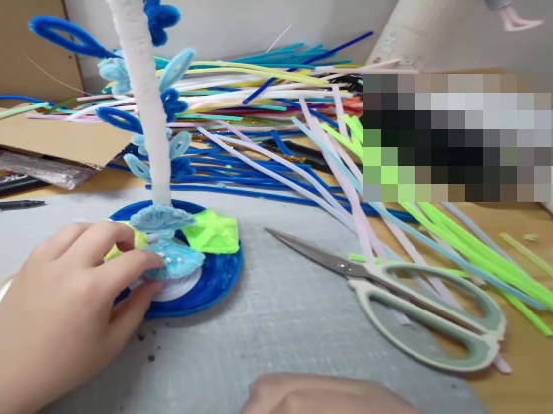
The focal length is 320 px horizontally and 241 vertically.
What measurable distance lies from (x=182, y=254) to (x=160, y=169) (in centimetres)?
9.2

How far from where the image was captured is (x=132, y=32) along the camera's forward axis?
0.126m

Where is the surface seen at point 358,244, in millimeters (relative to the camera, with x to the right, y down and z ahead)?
(64, 41, 340)

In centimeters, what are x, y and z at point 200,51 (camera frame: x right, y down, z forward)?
(-9.9, -29.9, 41.7)

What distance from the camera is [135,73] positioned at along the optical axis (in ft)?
0.494

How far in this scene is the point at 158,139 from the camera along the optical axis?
8.26 inches

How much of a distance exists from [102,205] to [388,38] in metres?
0.446

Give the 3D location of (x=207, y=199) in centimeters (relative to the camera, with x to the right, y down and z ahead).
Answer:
(-7.1, -0.8, 33.8)

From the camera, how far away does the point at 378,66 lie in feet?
1.512

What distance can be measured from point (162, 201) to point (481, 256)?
0.879 feet

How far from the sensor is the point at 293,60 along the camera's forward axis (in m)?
0.439

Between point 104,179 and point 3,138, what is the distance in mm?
132

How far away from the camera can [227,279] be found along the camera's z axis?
0.270 m

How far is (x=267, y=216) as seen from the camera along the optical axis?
341 mm

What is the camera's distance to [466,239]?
1.175ft

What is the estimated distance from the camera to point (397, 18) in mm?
413
